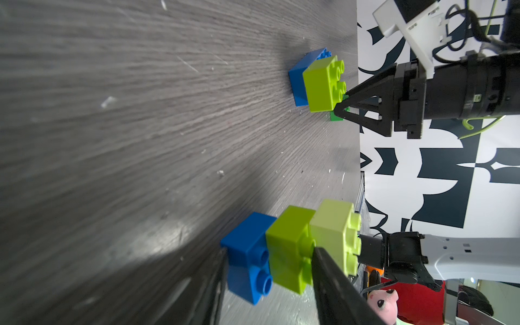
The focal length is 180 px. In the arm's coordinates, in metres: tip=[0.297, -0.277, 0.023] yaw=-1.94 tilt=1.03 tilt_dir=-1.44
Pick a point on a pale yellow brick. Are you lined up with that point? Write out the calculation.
Pale yellow brick: pixel (334, 233)
Where the gripper would land if lowered straight down: (263, 260)
Gap right in the image: about 0.013 m
Gap up in the image: about 0.016 m
Image right, in the arm's axes = (cos(yaw), sin(yaw)) = (cos(-1.94), sin(-1.94)) = (-0.361, -0.933)
Image up, in the arm's axes = (-sin(yaw), cos(yaw)) = (0.933, -0.361)
Move = gap right * image right + gap up * image up = 0.013 * (-0.361, -0.933) + 0.016 * (0.933, -0.361) = (0.010, -0.018) m
Goal = tip + move = (0.297, -0.277) + (0.010, -0.018) = (0.307, -0.295) m
Length of the move = sqrt(0.010^2 + (-0.018)^2) = 0.021 m
Lined up (within 0.02 m)? 0.021 >= 0.02, so no
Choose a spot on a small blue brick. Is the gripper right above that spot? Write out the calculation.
Small blue brick: pixel (247, 261)
Where the gripper would land if lowered straight down: (263, 260)
Gap right in the image: about -0.016 m
Gap up in the image: about 0.008 m
Image right, in the arm's axes = (cos(yaw), sin(yaw)) = (cos(-1.94), sin(-1.94)) = (-0.361, -0.933)
Image up, in the arm's axes = (-sin(yaw), cos(yaw)) = (0.933, -0.361)
Move = gap right * image right + gap up * image up = -0.016 * (-0.361, -0.933) + 0.008 * (0.933, -0.361) = (0.013, 0.012) m
Goal = tip + move = (0.297, -0.277) + (0.013, 0.012) = (0.310, -0.265) m
Length of the move = sqrt(0.013^2 + 0.012^2) = 0.018 m
Lined up (within 0.02 m)? 0.018 < 0.02, so yes
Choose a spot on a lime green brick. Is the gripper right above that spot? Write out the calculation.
Lime green brick: pixel (283, 245)
Where the gripper would land if lowered straight down: (263, 260)
Gap right in the image: about -0.002 m
Gap up in the image: about 0.012 m
Image right, in the arm's axes = (cos(yaw), sin(yaw)) = (cos(-1.94), sin(-1.94)) = (-0.361, -0.933)
Image up, in the arm's axes = (-sin(yaw), cos(yaw)) = (0.933, -0.361)
Move = gap right * image right + gap up * image up = -0.002 * (-0.361, -0.933) + 0.012 * (0.933, -0.361) = (0.012, -0.002) m
Goal = tip + move = (0.297, -0.277) + (0.012, -0.002) = (0.309, -0.279) m
Length of the move = sqrt(0.012^2 + (-0.002)^2) = 0.012 m
Lined up (within 0.02 m)? 0.012 < 0.02, so yes
